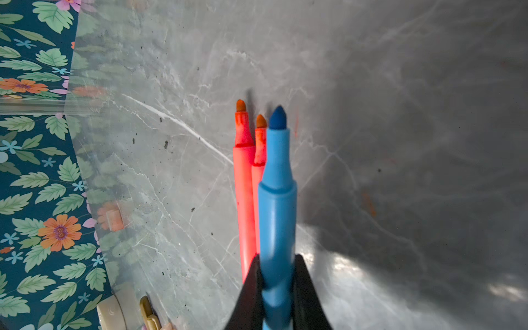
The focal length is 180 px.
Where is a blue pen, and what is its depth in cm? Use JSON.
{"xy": [275, 282], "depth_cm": 6.9}
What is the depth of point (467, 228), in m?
0.066
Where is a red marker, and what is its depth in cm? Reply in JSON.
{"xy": [257, 168], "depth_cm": 10.2}
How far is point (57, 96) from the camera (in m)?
0.586
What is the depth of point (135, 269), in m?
0.363
